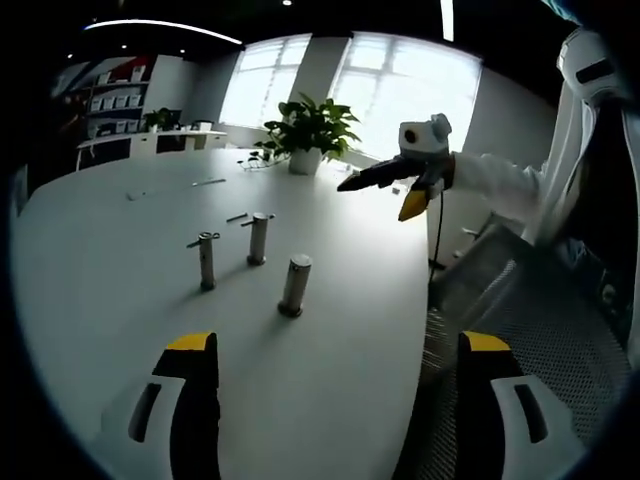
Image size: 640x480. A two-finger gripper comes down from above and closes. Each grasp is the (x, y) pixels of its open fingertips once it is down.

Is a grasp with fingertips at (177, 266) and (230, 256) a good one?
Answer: Yes

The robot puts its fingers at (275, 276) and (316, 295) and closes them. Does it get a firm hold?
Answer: Yes

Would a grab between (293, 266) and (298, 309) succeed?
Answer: Yes

